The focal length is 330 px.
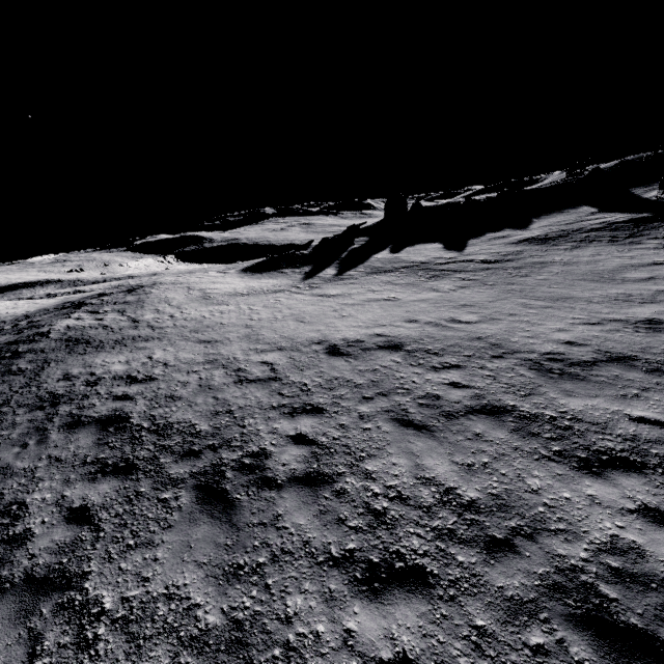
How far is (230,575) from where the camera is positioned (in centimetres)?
469

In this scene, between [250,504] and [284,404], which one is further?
[284,404]

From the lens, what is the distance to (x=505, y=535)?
475 centimetres

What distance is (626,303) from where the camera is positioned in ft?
38.9

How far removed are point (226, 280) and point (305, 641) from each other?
82.8ft

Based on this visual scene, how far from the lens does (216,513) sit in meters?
5.64

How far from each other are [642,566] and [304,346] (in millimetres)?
9368

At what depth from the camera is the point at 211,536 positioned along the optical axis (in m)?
5.25

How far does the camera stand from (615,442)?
6031mm

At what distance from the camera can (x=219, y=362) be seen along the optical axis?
11.1 m

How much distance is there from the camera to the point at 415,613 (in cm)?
404

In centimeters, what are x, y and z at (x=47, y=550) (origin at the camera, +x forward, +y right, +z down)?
(534, -458, 352)

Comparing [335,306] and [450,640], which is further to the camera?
[335,306]

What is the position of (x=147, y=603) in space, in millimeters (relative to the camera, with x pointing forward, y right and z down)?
(4473, -2481, 3655)

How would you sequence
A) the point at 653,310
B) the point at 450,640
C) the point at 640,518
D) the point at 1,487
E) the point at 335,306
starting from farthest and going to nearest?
the point at 335,306 → the point at 653,310 → the point at 1,487 → the point at 640,518 → the point at 450,640

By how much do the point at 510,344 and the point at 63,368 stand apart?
49.8 feet

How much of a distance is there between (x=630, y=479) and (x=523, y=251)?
808 inches

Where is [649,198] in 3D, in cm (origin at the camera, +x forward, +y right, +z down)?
(2741, 2625, -1101)

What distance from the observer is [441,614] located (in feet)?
13.1

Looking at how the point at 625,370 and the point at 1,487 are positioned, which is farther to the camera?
the point at 625,370

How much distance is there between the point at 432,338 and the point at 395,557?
24.9ft

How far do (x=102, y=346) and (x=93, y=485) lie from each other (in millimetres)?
8920

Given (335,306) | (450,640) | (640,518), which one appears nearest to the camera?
(450,640)
